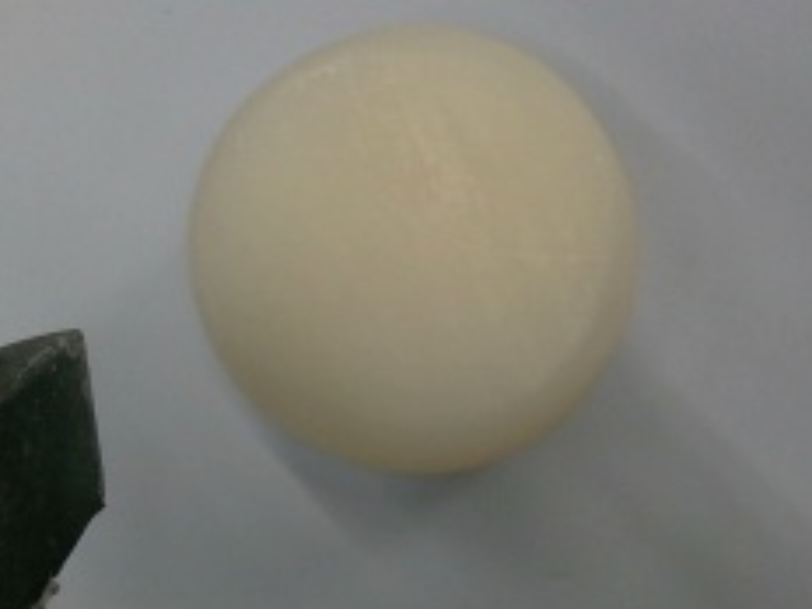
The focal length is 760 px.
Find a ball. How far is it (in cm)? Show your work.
Pixel: (414, 243)
Opposite edges: (190, 248), (635, 248)
Span in pixels = 635 - 190 = 445 px
Physical span: about 6.1 cm
Depth = focal length * physical span / span in pixels = 760 * 6.1 / 445 = 10.4 cm
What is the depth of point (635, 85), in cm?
14.1
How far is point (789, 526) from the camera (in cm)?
12.5
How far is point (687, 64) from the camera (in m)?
0.140
